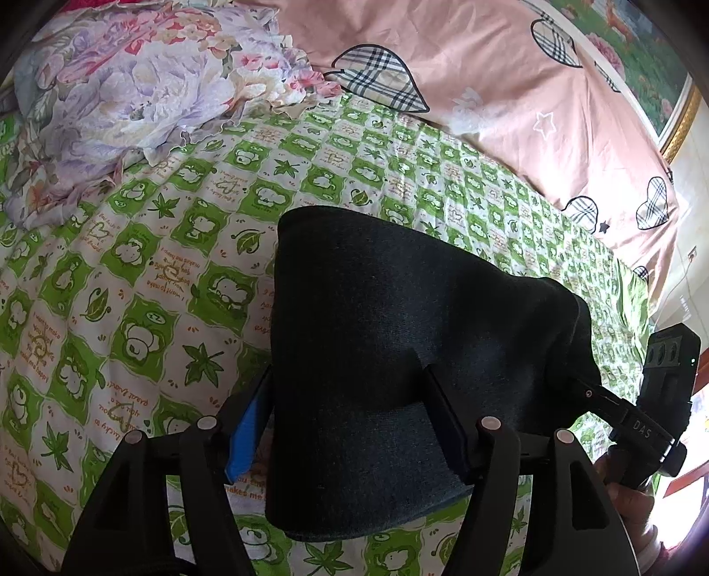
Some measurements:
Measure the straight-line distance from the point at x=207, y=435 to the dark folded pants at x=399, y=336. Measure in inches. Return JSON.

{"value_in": 3.3}

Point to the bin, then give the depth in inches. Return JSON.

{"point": null, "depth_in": null}

